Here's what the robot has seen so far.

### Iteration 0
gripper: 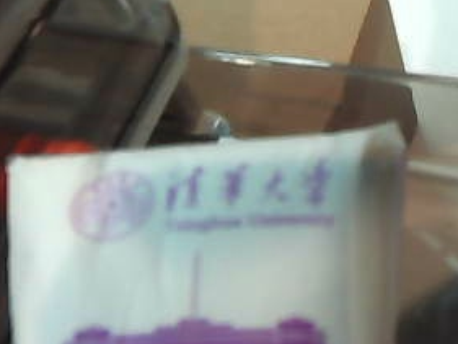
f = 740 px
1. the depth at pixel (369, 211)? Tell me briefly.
Roughly 8.8 centimeters.
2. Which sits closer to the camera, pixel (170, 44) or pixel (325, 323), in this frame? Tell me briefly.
Pixel (325, 323).

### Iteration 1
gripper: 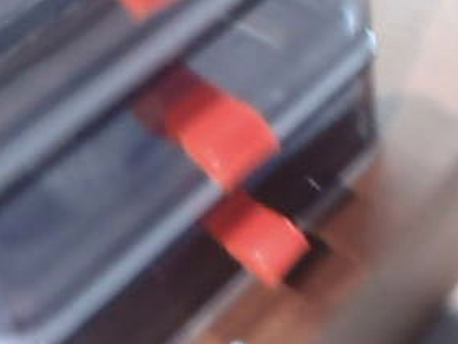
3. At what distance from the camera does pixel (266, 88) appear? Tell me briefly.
About 17.5 centimeters from the camera.
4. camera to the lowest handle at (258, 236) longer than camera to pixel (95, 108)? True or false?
True
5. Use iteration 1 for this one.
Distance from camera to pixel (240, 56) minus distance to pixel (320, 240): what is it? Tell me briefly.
Depth difference is -5.8 centimeters.
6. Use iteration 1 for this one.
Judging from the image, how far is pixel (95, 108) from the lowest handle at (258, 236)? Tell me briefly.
Roughly 7.4 centimeters.
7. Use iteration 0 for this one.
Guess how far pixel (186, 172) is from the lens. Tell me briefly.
I'd estimate 9.4 centimeters.
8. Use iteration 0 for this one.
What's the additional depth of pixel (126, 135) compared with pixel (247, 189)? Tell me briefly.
The gap is 8.6 centimeters.
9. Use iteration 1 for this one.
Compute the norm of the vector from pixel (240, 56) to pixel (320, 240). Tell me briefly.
It comes to 7.9 centimeters.
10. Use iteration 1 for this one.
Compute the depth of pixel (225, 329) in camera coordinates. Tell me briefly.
About 21.4 centimeters.
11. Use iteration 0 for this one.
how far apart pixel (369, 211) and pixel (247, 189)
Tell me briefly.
About 1.5 centimeters, straight-line.
